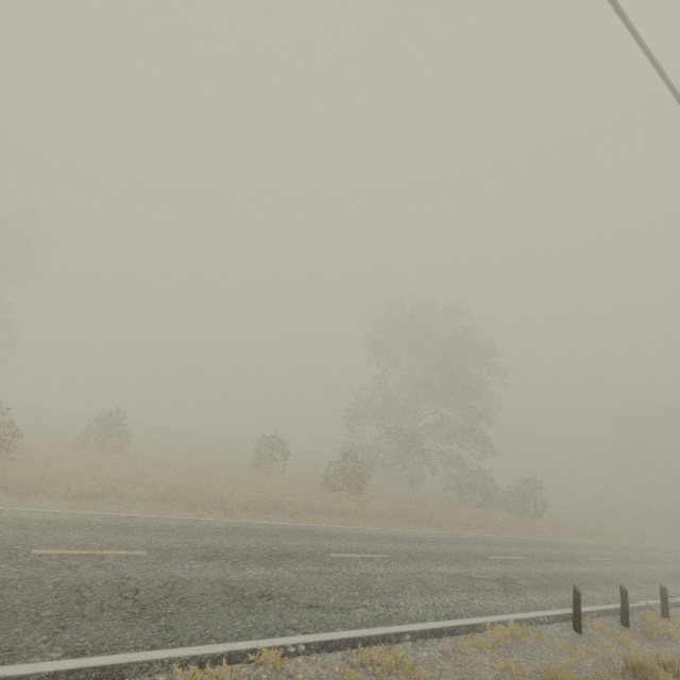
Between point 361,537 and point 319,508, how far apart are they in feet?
14.6

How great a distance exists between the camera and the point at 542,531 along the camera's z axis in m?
23.7

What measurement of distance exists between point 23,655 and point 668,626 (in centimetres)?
1549

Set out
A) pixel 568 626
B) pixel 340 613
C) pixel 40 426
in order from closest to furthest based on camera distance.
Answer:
pixel 340 613 → pixel 568 626 → pixel 40 426

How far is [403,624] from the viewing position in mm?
7449

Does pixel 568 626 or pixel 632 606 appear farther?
pixel 632 606

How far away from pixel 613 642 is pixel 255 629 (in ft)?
31.1

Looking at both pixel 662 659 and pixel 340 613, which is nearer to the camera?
pixel 340 613

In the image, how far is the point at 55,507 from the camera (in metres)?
10.9

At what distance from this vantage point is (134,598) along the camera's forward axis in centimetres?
636

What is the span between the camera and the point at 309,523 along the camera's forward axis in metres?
14.9

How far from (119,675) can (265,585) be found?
345 centimetres

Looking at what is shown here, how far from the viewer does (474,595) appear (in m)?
9.67

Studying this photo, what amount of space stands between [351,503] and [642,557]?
58.6 feet

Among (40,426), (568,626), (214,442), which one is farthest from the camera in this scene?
(214,442)

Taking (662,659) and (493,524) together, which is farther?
(493,524)

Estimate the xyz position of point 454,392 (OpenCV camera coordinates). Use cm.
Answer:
(930, 428, 2769)

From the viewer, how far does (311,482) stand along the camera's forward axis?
25.3 metres

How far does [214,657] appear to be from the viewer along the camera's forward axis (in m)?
5.42

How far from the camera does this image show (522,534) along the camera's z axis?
21.6 m

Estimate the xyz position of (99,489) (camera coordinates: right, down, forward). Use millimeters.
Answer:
(-9268, 5749, 13094)
